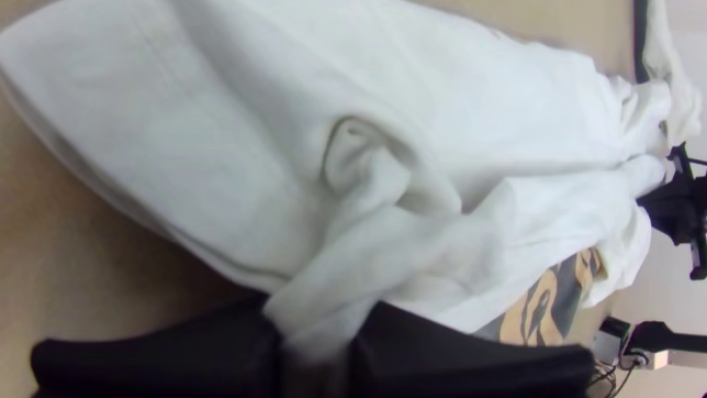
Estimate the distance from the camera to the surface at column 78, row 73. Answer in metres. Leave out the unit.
0.068
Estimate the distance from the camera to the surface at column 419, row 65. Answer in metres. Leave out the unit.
0.134
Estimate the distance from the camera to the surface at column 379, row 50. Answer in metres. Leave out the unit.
0.121
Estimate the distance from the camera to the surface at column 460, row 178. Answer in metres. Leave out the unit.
0.159
